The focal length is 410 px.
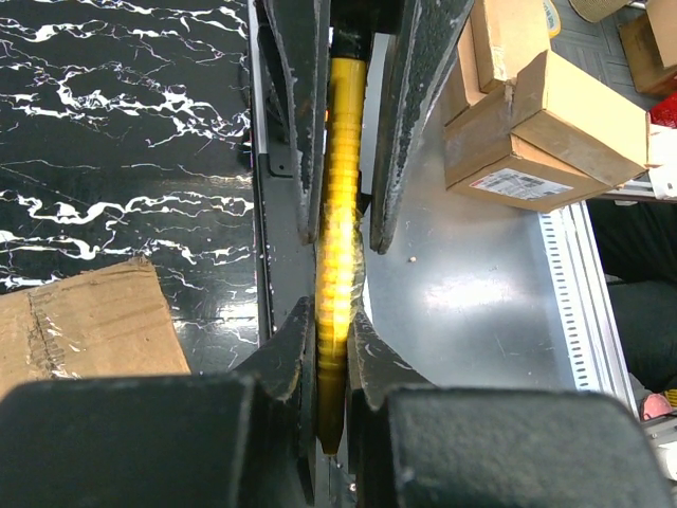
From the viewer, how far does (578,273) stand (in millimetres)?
700

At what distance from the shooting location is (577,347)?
65.8 cm

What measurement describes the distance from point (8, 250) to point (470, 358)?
0.561 meters

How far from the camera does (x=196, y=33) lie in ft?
1.781

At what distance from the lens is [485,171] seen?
22.00 inches

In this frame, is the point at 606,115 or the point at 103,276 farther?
the point at 606,115

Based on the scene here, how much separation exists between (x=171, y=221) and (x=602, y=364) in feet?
2.266

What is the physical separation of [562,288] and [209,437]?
29.42 inches

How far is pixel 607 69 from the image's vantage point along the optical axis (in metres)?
2.457

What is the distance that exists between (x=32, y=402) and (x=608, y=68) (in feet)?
10.361

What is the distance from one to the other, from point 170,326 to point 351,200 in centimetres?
22.2

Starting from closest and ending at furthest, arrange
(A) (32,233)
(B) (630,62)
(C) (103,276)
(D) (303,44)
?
(D) (303,44)
(C) (103,276)
(A) (32,233)
(B) (630,62)

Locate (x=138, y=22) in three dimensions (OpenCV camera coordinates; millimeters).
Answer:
(-256, -298, 516)

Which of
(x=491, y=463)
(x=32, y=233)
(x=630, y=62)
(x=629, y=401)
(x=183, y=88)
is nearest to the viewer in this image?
(x=491, y=463)

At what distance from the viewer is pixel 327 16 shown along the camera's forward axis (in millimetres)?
88

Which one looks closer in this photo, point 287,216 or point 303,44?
point 303,44

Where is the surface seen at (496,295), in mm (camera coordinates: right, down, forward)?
(236, 57, 621)

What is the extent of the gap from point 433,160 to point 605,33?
2.744m

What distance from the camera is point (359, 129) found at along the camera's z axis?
0.351 ft

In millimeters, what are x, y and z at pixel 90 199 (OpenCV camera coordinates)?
(-274, -64, 448)

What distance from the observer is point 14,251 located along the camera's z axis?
41.1 centimetres

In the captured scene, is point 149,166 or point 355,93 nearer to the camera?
point 355,93

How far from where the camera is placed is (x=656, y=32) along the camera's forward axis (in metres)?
2.347
